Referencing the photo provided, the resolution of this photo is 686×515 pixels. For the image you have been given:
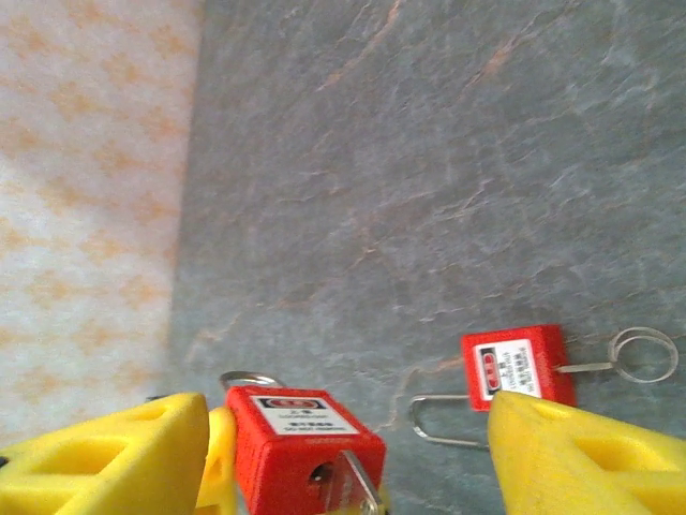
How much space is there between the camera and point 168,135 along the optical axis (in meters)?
0.710

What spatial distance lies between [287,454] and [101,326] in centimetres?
67.2

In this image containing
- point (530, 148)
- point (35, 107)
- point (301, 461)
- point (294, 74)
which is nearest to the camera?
point (301, 461)

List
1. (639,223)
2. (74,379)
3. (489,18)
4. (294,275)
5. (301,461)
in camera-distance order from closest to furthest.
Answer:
(301,461) → (639,223) → (489,18) → (294,275) → (74,379)

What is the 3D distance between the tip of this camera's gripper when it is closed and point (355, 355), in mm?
224

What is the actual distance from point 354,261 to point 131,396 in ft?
1.869

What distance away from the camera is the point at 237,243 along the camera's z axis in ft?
1.597

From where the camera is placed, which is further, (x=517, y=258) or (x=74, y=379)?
(x=74, y=379)

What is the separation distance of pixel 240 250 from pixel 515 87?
1.117 ft

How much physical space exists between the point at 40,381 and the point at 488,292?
0.676 metres

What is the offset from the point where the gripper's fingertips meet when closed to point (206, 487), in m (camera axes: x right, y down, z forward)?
(-0.041, 0.032, 0.026)

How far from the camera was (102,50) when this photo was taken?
0.643m

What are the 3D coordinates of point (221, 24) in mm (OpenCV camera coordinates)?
(-180, -328, 593)

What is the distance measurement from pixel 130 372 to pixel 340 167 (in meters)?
0.563

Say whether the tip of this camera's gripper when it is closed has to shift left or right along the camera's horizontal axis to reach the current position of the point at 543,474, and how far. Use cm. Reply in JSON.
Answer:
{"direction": "right", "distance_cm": 3.2}

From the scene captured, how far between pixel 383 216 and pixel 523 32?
0.140m

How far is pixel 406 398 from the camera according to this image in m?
0.272

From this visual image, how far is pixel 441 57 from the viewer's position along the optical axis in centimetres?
27.4

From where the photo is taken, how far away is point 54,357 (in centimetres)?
62.3

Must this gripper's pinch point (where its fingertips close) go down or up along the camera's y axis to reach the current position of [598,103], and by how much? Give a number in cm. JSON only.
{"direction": "up", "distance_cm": 10.7}

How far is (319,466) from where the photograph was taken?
114 millimetres

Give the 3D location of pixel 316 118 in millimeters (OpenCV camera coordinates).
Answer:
(-28, -123, 382)

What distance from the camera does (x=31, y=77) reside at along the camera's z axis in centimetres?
59.0

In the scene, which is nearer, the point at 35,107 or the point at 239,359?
the point at 239,359

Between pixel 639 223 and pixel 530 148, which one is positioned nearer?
pixel 639 223

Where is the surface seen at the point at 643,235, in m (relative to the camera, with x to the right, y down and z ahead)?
(0.127, -0.008, 0.178)

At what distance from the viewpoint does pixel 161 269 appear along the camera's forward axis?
71.4 cm
